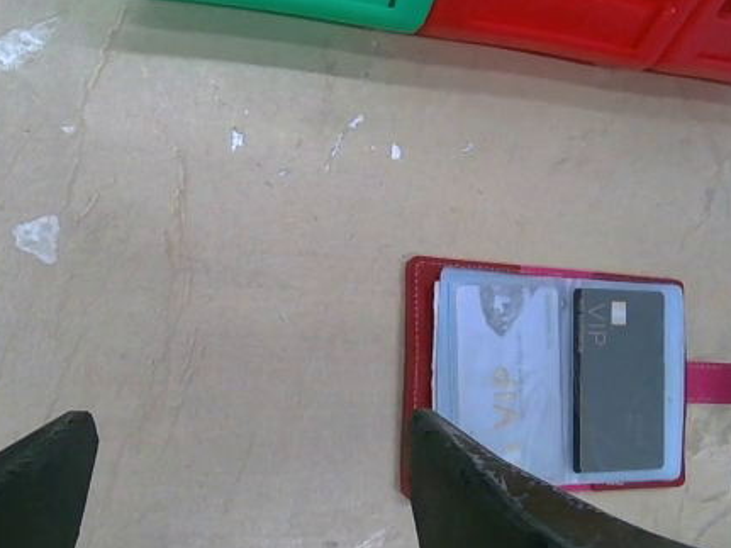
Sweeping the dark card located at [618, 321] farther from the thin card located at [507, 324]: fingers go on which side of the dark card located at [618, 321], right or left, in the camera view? left
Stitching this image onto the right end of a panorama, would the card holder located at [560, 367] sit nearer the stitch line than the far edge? no
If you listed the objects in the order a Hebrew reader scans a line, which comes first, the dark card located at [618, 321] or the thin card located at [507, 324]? the dark card
